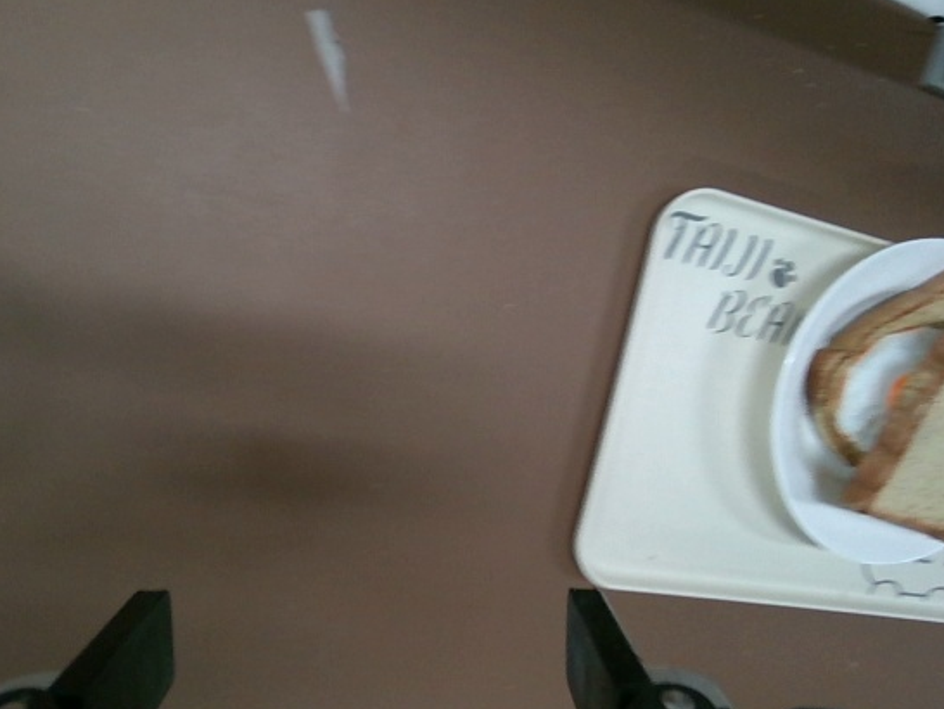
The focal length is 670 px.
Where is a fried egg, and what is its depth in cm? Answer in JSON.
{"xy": [875, 377], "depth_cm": 43.4}
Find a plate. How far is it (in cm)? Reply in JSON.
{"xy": [813, 476], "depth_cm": 47.5}
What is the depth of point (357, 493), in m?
0.400
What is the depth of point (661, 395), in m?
0.437
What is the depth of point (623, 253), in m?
0.417
